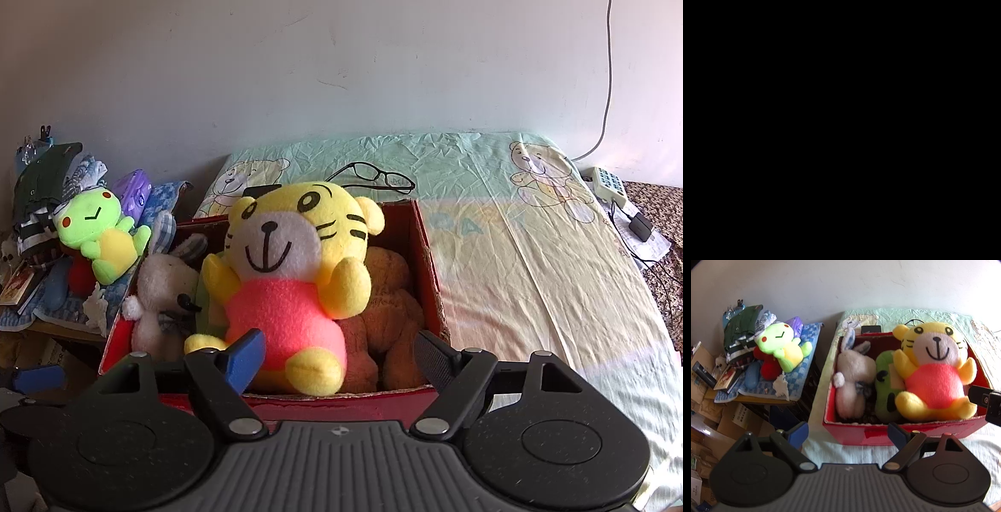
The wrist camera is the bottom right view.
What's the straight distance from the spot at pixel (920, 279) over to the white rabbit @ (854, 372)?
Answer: Around 57.0 cm.
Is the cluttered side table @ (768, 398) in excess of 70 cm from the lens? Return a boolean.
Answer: False
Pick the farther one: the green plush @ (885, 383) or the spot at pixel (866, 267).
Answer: The spot at pixel (866, 267).
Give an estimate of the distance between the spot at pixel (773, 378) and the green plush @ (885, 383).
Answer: Around 37.4 cm.
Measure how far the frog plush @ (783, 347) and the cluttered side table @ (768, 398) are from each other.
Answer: Around 17.1 cm.
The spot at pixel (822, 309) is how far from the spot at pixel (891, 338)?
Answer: Around 51.0 cm.
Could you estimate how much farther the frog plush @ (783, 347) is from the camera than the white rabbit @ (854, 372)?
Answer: Around 18.2 cm.
